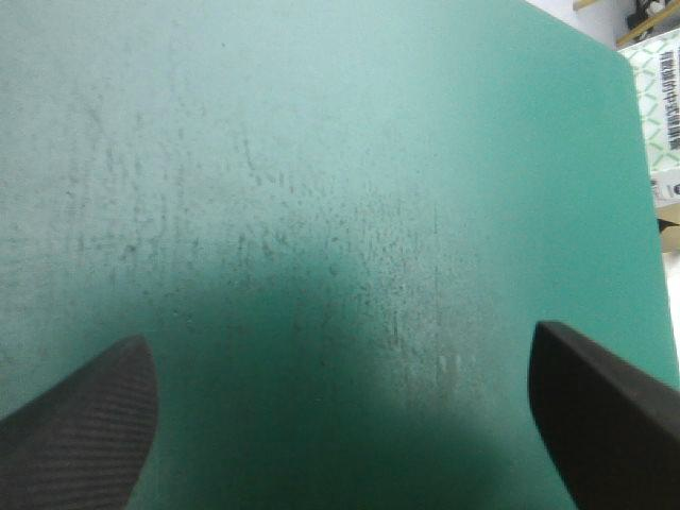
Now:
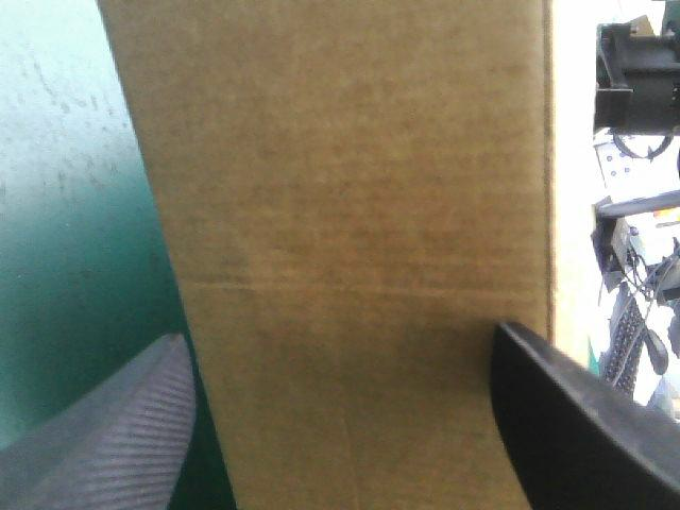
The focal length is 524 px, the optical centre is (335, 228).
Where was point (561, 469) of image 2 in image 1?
on the gripper
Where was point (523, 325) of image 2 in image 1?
on the gripper
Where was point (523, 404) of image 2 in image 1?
on the gripper
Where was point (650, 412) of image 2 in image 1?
on the gripper
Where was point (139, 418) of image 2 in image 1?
on the gripper
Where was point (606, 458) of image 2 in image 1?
on the gripper
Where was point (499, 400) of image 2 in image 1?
on the gripper
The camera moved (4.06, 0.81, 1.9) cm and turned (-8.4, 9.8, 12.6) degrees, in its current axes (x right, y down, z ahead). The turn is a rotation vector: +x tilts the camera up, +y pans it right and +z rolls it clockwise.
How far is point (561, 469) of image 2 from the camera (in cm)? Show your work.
In image 1: it moves with the camera, so can't triangulate
Depth by eye ≈ 8.8 cm
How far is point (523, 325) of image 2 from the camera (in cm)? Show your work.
In image 1: it moves with the camera, so can't triangulate
Depth by eye ≈ 11.6 cm
